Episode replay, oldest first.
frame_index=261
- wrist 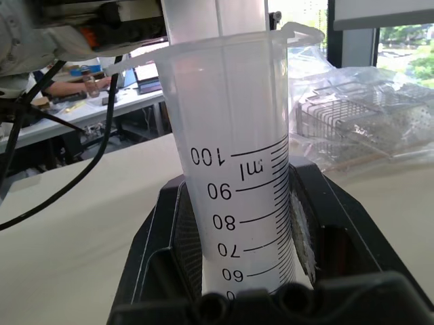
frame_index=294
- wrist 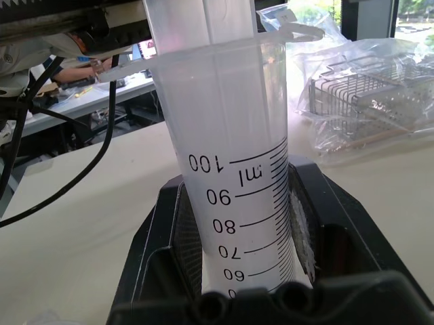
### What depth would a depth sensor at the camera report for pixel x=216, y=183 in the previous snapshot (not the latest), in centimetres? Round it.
I'd say 7 cm.

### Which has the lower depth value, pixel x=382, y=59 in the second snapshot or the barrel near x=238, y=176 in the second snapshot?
The closer one is the barrel near x=238, y=176 in the second snapshot.

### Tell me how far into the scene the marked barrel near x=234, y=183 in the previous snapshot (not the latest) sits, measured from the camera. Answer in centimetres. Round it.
I'd say 7 cm.

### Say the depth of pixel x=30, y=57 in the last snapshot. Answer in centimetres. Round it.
17 cm or so.

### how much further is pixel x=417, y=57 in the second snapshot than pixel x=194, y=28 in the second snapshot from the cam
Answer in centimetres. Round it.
It's 33 cm deeper.

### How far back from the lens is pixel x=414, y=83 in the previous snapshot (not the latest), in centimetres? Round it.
About 42 cm.

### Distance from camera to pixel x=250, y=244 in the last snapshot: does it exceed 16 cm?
no

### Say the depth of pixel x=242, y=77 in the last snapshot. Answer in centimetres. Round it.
I'd estimate 6 cm.

